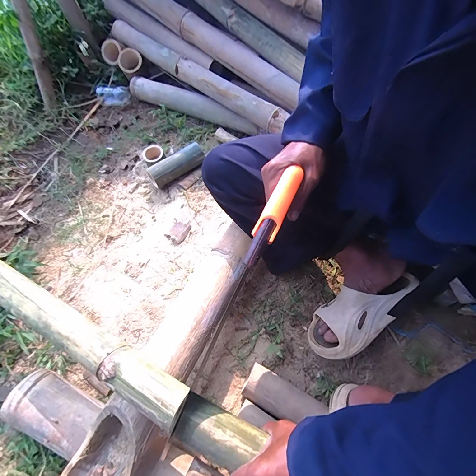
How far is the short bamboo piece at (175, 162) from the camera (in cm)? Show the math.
Opposite edges: (151, 180), (202, 150)
True size: about 17.4 cm
Size in pixels = sqrt((202 - 151)^2 + (180 - 150)^2) = 59 px
Focal length: about 260 px
Distance = focal length * true size / size in pixels = 260 * 17.4 / 59 = 76.7 cm
